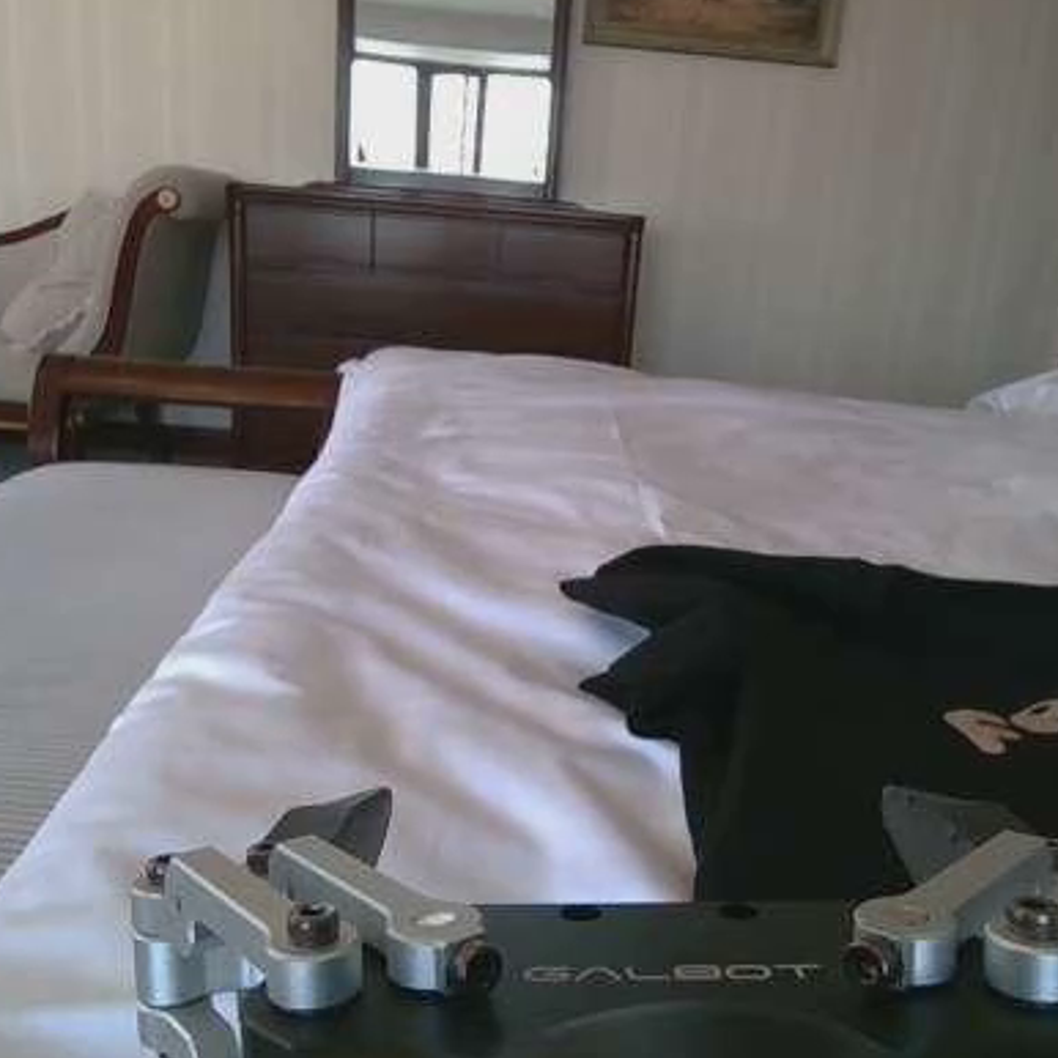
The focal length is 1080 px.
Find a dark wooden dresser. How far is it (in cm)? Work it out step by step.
Location: (346, 272)
Endpoints: (234, 275), (634, 286)
Span in pixels = sqrt((634 - 234)**2 + (286 - 275)**2) = 400 px
True span ~ 112.2 cm
Distance from the camera = focal length * true span / span in pixels = 1080 * 112.2 / 400 = 302.9 cm
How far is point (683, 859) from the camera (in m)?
0.394
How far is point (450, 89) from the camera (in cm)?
330.6
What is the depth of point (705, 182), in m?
3.483
